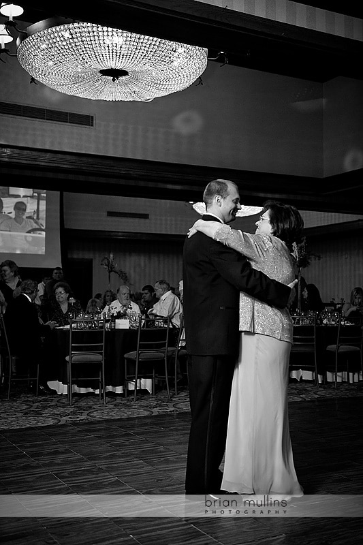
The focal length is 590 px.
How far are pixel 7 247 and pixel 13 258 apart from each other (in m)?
0.28

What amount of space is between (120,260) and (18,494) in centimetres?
1305

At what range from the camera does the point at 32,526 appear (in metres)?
3.00

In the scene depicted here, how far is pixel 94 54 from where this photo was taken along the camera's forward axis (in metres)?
5.28

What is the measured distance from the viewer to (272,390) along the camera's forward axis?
3158 millimetres

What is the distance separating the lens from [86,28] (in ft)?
16.3

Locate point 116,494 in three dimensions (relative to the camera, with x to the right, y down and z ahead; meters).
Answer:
(-0.39, 1.31, 3.50)

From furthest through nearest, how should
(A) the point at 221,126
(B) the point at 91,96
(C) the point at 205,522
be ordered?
1. (A) the point at 221,126
2. (B) the point at 91,96
3. (C) the point at 205,522

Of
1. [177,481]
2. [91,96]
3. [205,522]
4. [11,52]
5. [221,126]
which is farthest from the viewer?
[221,126]

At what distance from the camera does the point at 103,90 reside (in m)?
6.48

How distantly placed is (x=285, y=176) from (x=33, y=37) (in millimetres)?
5941

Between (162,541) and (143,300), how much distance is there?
29.6ft

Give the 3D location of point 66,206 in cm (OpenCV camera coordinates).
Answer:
(-293, -168, 1510)

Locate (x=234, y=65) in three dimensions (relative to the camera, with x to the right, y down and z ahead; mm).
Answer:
(884, -3439, 9859)

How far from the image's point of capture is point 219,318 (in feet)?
10.3

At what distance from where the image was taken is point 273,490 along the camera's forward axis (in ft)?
10.4

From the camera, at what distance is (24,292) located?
322 inches

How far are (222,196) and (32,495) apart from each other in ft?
6.76

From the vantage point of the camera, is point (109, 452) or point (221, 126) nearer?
point (109, 452)

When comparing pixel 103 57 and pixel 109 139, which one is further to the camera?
pixel 109 139

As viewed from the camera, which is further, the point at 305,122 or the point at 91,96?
the point at 305,122

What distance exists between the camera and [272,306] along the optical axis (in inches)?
125

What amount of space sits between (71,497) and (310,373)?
6.02 m
